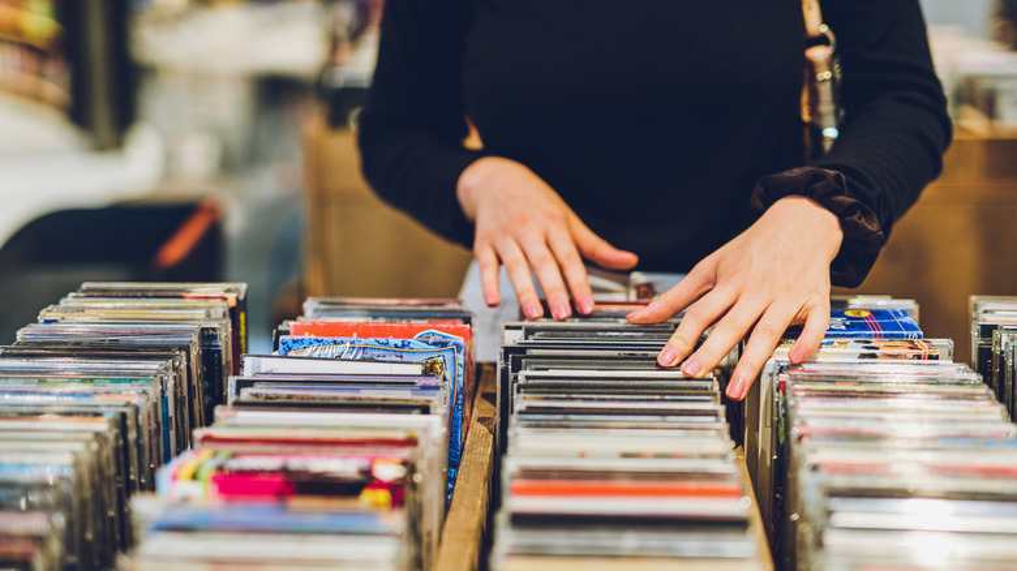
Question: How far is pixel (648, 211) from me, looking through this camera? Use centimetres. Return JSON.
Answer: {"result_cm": 110.5}

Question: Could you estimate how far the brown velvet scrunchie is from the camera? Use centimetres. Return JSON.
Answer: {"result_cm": 91.3}

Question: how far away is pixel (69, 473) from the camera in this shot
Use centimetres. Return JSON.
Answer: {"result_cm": 68.1}

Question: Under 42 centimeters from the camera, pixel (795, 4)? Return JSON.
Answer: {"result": false}

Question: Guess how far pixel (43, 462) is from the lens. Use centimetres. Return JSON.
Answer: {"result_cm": 68.4}

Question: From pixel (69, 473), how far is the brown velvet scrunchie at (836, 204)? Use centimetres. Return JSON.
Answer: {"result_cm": 57.8}

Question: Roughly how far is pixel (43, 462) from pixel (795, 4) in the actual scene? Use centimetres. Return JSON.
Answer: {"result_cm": 71.3}

